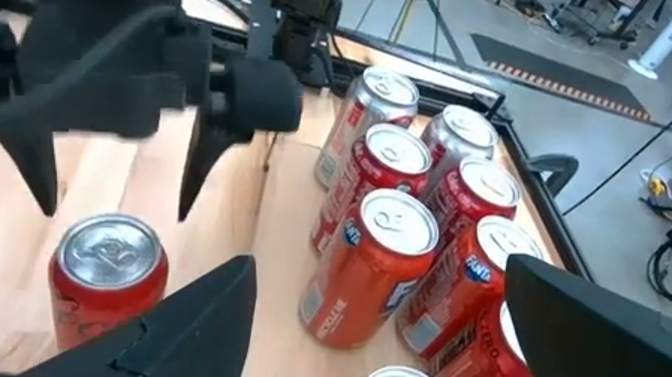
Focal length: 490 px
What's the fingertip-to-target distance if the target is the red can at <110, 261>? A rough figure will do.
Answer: About 22 cm
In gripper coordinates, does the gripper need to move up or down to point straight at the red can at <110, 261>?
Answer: Down
